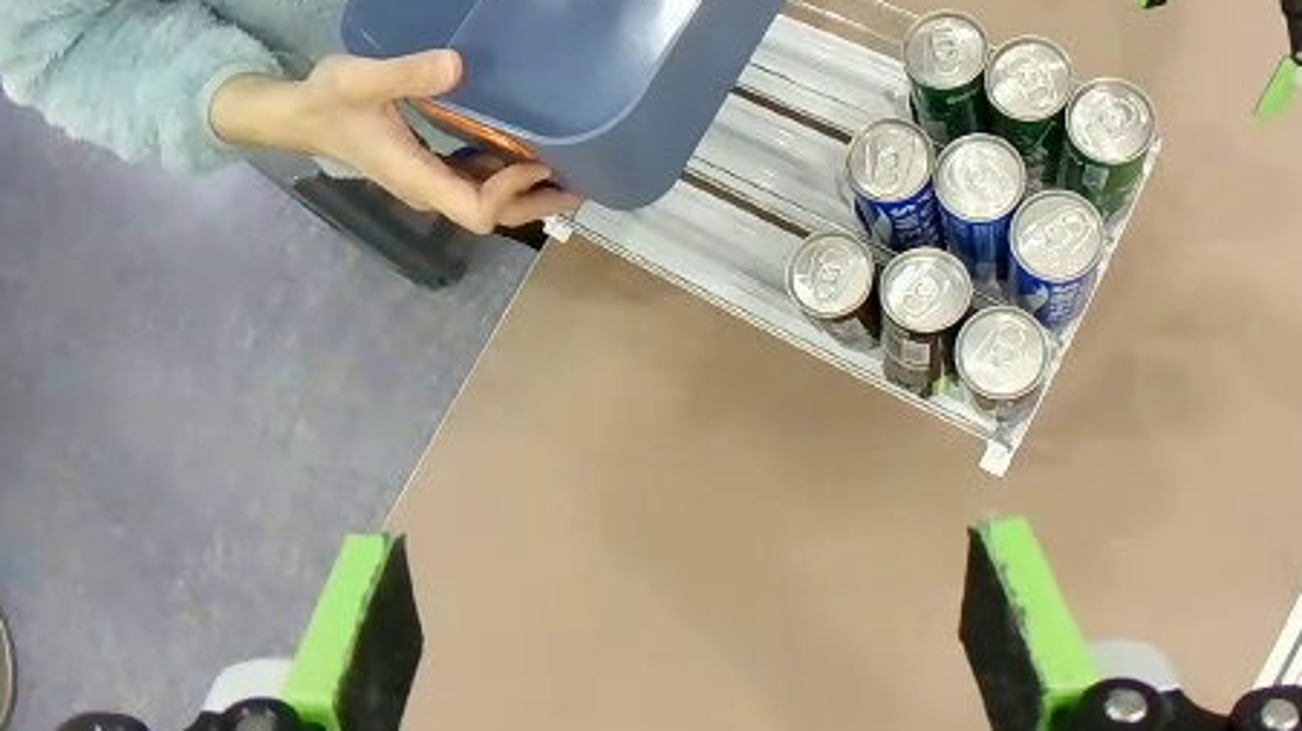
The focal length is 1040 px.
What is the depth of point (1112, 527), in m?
0.613
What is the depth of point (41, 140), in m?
2.330
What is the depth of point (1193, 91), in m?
0.679
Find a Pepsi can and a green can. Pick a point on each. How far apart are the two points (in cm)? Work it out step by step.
Pepsi can: at (890, 157), depth ≈ 58.4 cm
Green can: at (1029, 70), depth ≈ 57.4 cm
Gap across the image ≈ 9.6 cm
Depth gap = 58.4 − 57.4 = 1.0 cm
Total distance = √(gap across the image² + depth gap²) = √(9.6² + 1.0²) = 9.7 cm
